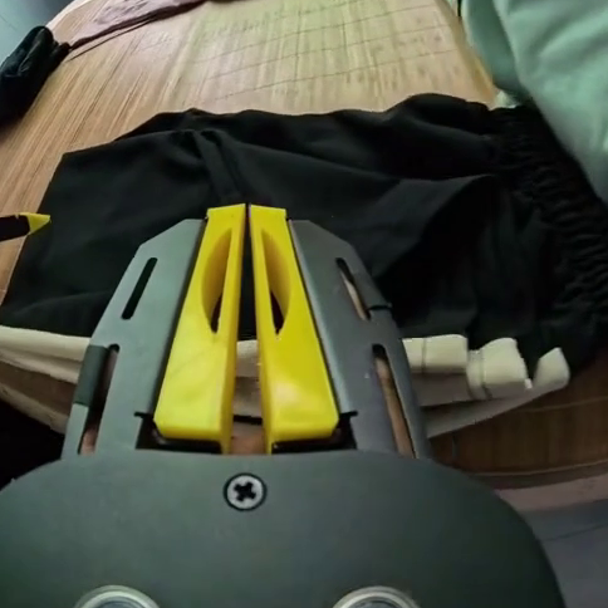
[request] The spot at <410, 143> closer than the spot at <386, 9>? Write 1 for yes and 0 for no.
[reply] 1
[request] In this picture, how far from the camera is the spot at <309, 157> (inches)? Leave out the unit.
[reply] 12.3
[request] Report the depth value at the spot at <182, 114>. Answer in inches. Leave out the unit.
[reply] 16.0
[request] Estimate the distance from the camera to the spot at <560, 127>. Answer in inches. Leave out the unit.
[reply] 6.9
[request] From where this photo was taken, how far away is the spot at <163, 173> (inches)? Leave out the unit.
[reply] 15.0
